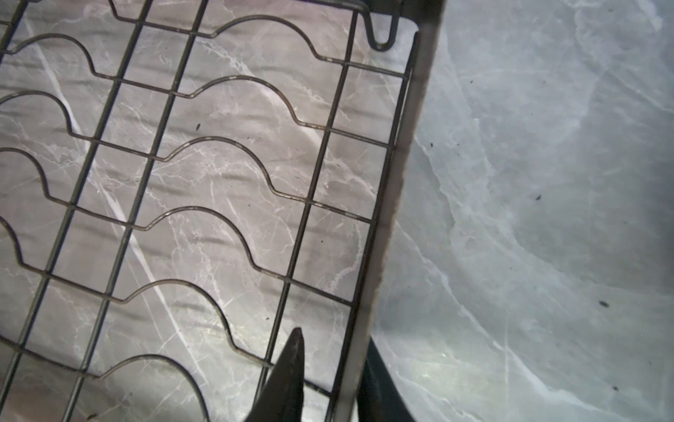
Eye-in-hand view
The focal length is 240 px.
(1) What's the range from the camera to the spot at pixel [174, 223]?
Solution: 14.7 centimetres
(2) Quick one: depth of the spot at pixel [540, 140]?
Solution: 13.1 centimetres
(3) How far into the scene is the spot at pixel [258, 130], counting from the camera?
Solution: 14.9 centimetres
